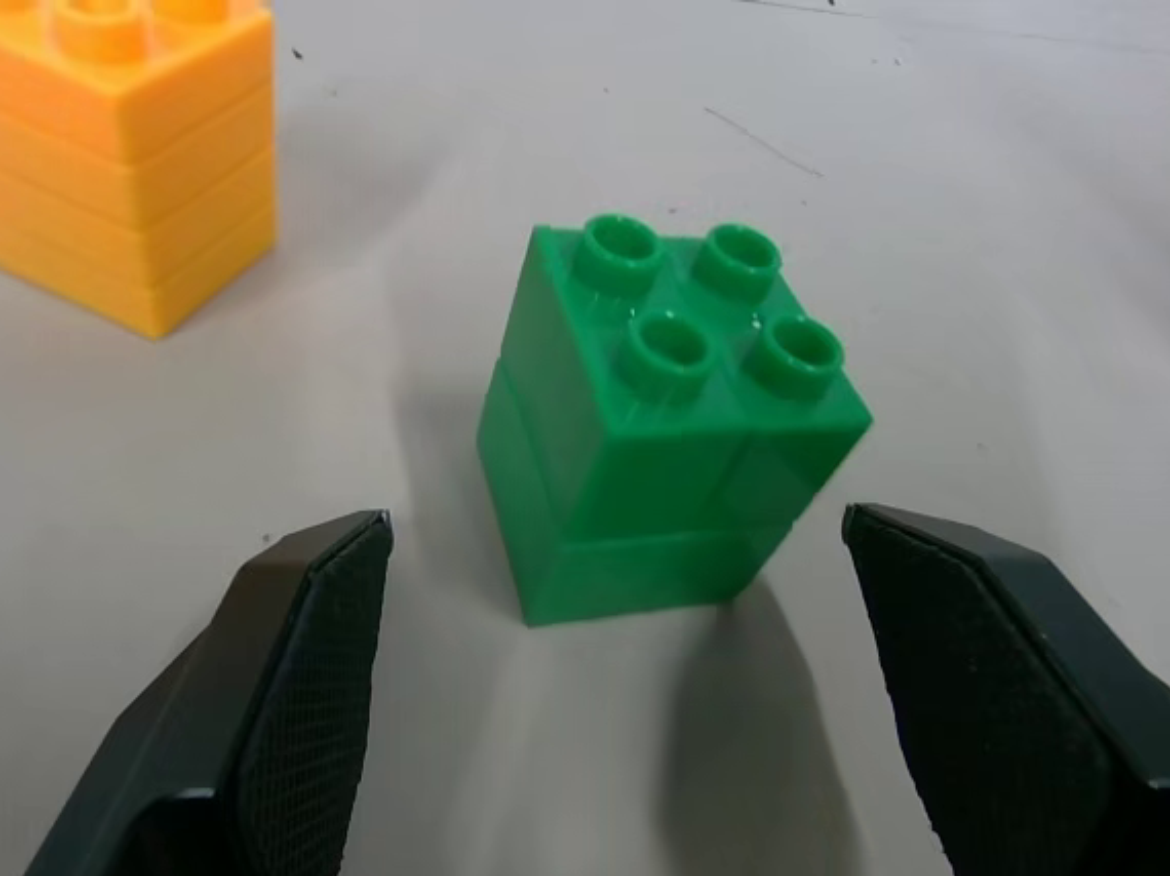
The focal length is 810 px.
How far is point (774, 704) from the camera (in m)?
0.103
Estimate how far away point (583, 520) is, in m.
0.085
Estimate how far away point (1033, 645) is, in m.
0.065
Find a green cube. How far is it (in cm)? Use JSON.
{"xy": [661, 423], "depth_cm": 7.8}
